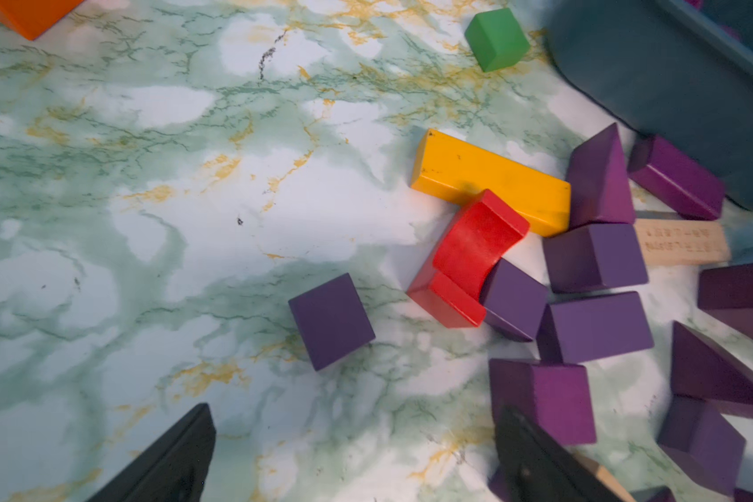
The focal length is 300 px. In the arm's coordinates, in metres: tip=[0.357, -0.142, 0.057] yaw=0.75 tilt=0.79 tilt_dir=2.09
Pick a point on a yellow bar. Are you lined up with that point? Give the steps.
Yellow bar: pixel (457, 169)
Going straight down, the gripper lands at: (327, 396)
Gap right in the picture ≈ 0.066 m
Gap up in the picture ≈ 0.106 m
Picture right, in the arm's axes = (cos(yaw), sin(yaw)) = (cos(0.75), sin(0.75)) = (0.732, 0.682)
Picture up, in the arm's axes = (-sin(yaw), cos(yaw)) = (-0.682, 0.732)
Move = gap right * picture right + gap up * picture up = 0.066 * (0.732, 0.682) + 0.106 * (-0.682, 0.732) = (-0.024, 0.123) m
New position = tip + move = (0.357, -0.142) + (-0.024, 0.123) = (0.333, -0.019) m
Distance to move = sqrt((-0.024)^2 + 0.123^2) = 0.125 m
Lined up (within 0.02 m)? 0.125 >= 0.02, so no
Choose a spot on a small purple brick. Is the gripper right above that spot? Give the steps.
Small purple brick: pixel (664, 171)
Going straight down, the gripper lands at: (327, 396)
Gap right in the picture ≈ 0.219 m
Gap up in the picture ≈ 0.122 m
Picture right, in the arm's axes = (cos(yaw), sin(yaw)) = (cos(0.75), sin(0.75)) = (0.732, 0.682)
Picture up, in the arm's axes = (-sin(yaw), cos(yaw)) = (-0.682, 0.732)
Move = gap right * picture right + gap up * picture up = 0.219 * (0.732, 0.682) + 0.122 * (-0.682, 0.732) = (0.077, 0.239) m
New position = tip + move = (0.357, -0.142) + (0.077, 0.239) = (0.434, 0.097) m
Distance to move = sqrt(0.077^2 + 0.239^2) = 0.251 m
Lined up (within 0.02 m)? 0.251 >= 0.02, so no
